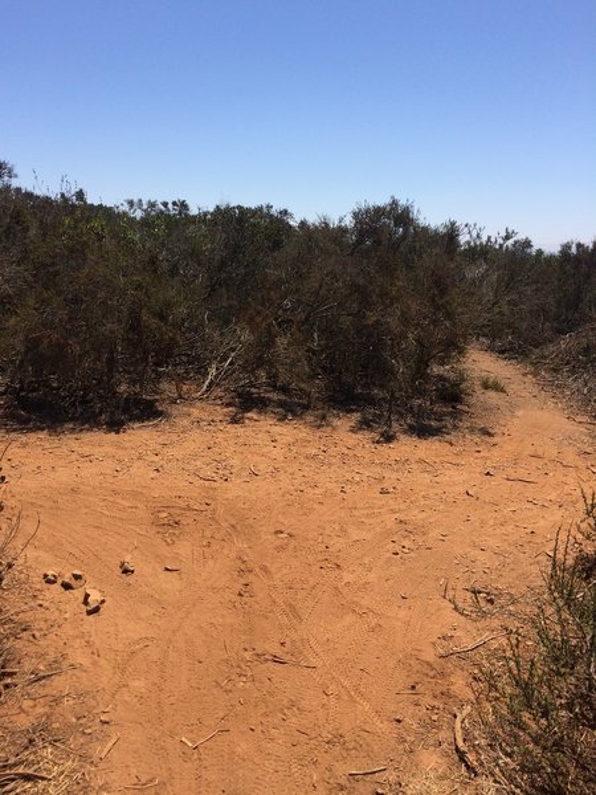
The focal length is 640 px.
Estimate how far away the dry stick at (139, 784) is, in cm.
312.9
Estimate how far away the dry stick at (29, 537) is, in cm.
492.6
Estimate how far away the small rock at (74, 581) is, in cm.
467.6
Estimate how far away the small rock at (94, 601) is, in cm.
446.5
